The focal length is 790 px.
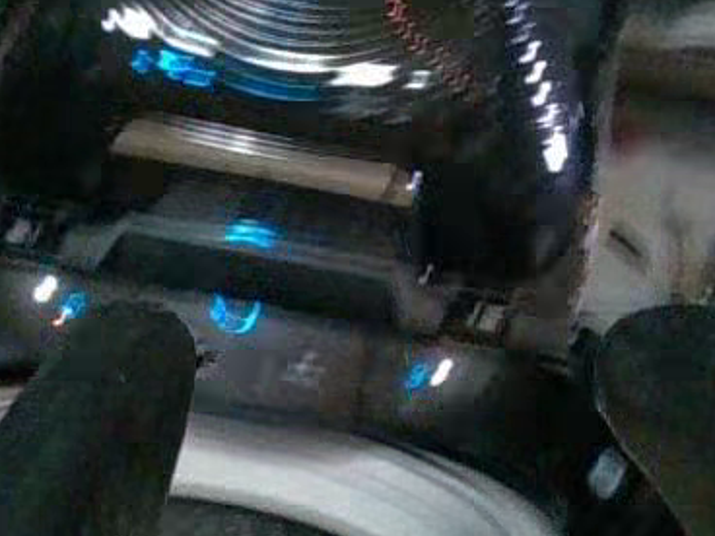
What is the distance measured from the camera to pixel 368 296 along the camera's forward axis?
1.778ft

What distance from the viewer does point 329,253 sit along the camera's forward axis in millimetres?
543

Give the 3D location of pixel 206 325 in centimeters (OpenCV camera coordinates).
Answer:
(-10.8, 4.0, 55.5)

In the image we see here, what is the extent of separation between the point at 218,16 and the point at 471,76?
6.50 inches

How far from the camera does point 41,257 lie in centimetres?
54.3

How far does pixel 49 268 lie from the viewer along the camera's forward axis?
54.5cm

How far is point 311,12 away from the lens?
1.644 ft

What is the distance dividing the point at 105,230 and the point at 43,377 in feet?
1.598

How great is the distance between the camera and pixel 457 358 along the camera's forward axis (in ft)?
1.769

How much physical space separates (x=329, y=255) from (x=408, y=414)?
0.124 metres

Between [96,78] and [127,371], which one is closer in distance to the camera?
[127,371]

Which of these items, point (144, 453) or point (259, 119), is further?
point (259, 119)

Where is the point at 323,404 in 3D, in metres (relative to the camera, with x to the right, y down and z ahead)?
(-0.025, 0.096, 0.553)

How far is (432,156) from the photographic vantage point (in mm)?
505

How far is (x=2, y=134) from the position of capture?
0.521 meters

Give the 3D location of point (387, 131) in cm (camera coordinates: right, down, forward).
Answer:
(1.8, -8.7, 50.2)

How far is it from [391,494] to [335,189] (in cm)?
22.9

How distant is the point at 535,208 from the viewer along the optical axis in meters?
0.515

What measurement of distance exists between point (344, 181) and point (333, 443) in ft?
0.660

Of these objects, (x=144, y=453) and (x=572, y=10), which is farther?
(x=572, y=10)

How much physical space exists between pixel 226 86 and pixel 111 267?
0.152 metres
